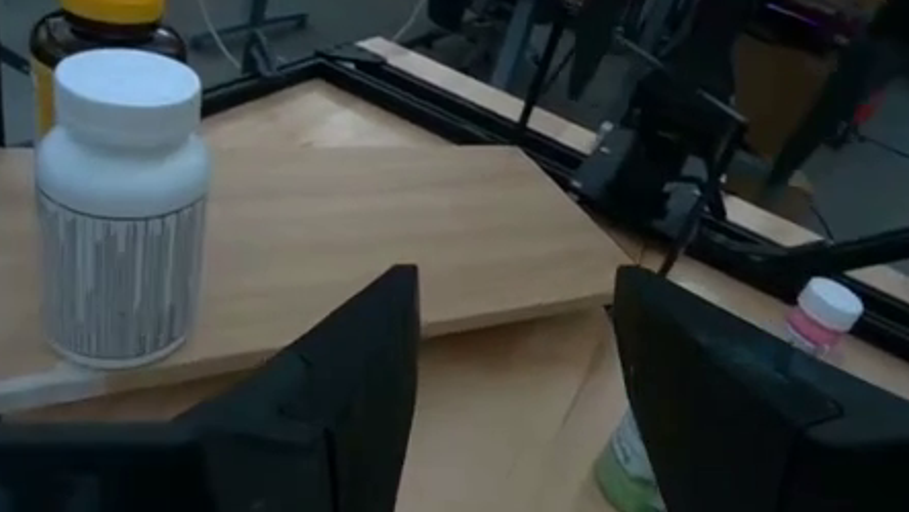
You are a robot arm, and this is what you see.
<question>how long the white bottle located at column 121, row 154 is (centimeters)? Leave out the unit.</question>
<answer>13.6</answer>
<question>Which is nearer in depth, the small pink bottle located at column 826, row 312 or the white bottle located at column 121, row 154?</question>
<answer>white bottle</answer>
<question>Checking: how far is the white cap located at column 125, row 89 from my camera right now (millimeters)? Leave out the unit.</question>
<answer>243</answer>
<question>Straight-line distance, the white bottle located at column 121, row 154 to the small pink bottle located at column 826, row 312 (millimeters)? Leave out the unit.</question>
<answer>454</answer>
